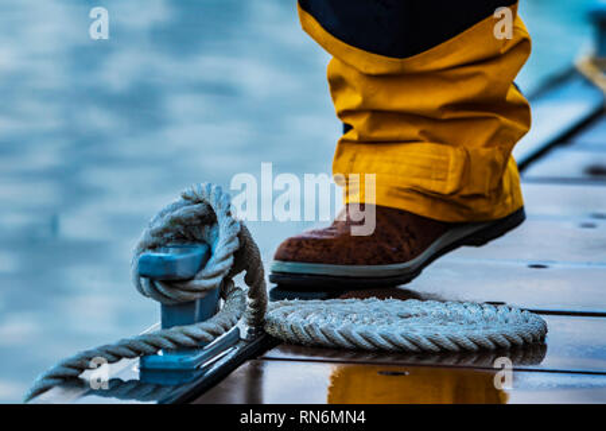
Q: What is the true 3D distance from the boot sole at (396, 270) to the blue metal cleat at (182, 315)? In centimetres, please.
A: About 44.2 cm
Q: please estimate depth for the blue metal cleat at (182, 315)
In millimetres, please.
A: About 1609 mm
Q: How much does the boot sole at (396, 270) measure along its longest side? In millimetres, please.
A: About 301 mm
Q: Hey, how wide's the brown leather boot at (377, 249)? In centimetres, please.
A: About 9.1 cm
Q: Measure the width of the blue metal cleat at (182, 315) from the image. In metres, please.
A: About 0.070 m
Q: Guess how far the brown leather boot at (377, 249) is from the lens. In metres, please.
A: About 1.987 m
